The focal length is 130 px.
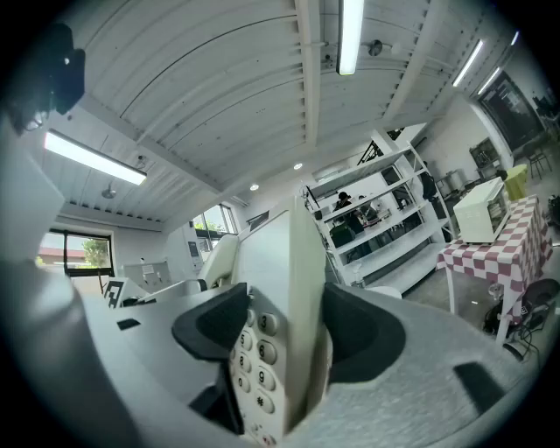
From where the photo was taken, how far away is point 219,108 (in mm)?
1138

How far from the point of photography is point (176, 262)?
276.1 cm

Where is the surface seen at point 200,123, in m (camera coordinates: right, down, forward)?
(-0.950, -1.133, 1.202)

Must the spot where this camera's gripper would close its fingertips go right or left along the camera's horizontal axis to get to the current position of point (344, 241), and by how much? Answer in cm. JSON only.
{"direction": "right", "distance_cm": 81.8}

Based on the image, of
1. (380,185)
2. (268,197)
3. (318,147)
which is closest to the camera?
(318,147)

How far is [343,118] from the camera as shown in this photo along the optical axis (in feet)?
6.29

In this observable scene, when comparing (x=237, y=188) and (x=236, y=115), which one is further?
(x=237, y=188)

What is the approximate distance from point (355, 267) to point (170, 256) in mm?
3932

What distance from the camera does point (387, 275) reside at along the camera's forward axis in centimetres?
169.9

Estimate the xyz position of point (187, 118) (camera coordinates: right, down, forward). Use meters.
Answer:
(-1.039, -1.125, 1.056)

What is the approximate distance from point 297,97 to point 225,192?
2.00 meters

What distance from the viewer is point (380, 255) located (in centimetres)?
154.1

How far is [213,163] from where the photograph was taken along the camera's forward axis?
1.90m

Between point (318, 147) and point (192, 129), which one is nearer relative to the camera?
point (192, 129)

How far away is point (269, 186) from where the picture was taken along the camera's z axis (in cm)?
784.1

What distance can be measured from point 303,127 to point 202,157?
166.5 cm

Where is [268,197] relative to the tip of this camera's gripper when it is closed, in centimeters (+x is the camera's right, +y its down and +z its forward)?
(-79.6, -141.7, 765.8)

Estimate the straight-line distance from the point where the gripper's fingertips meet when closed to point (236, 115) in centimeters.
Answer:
187.2

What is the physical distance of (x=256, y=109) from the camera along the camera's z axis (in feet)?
4.41

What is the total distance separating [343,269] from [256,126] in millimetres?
2156

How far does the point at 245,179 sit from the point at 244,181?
0.04 meters

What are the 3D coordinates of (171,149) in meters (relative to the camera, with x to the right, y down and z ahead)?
(-1.429, -0.918, 1.285)

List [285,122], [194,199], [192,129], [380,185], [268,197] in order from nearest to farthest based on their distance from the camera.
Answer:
[192,129] < [285,122] < [194,199] < [380,185] < [268,197]

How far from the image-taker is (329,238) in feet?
4.80

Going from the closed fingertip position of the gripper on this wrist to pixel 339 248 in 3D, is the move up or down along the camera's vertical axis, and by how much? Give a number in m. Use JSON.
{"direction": "down", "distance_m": 0.293}

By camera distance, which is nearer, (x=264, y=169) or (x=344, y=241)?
(x=344, y=241)

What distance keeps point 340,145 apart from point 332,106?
0.79m
